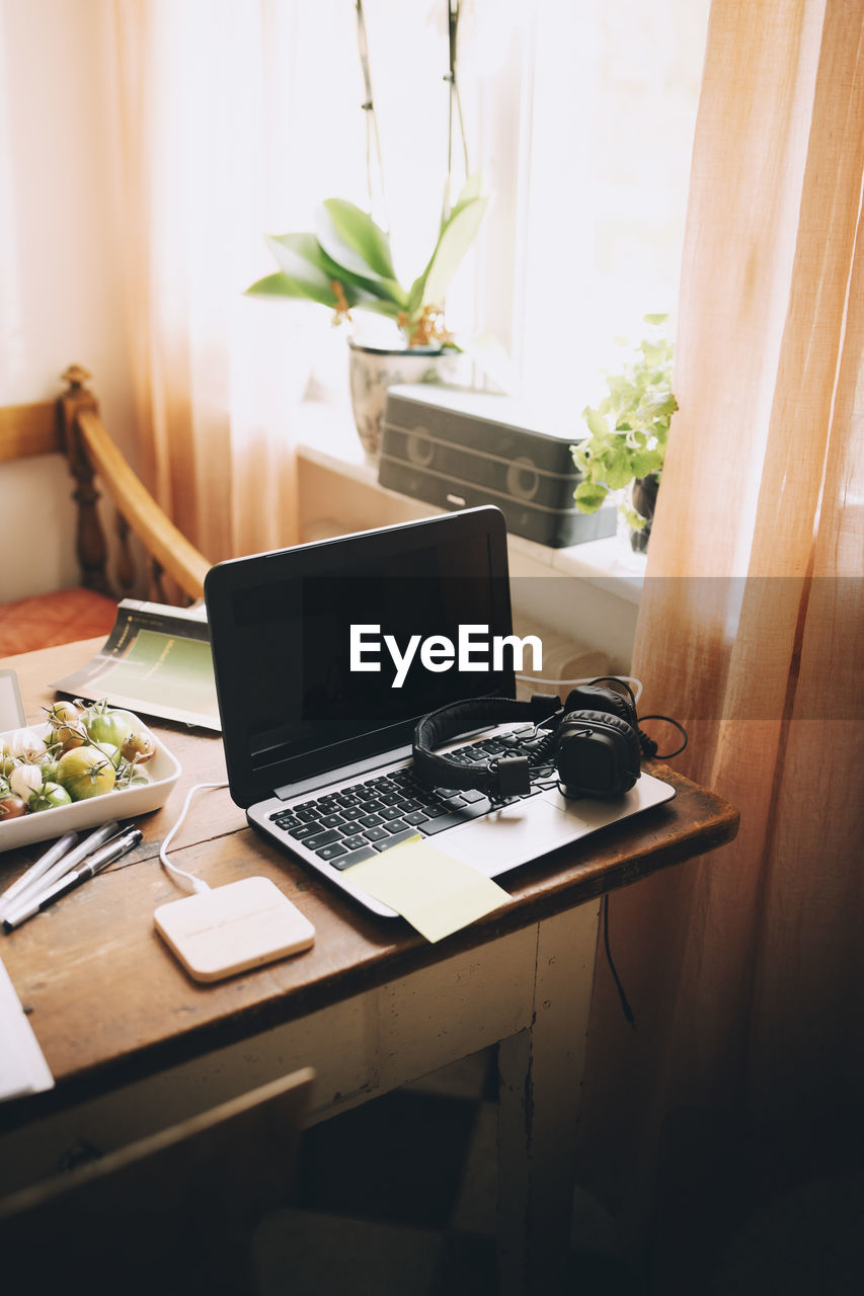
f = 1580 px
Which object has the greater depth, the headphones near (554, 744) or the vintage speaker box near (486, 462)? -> The vintage speaker box is farther.
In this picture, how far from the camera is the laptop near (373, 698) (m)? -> That's 1.38 m.
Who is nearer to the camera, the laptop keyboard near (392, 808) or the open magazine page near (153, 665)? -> the laptop keyboard
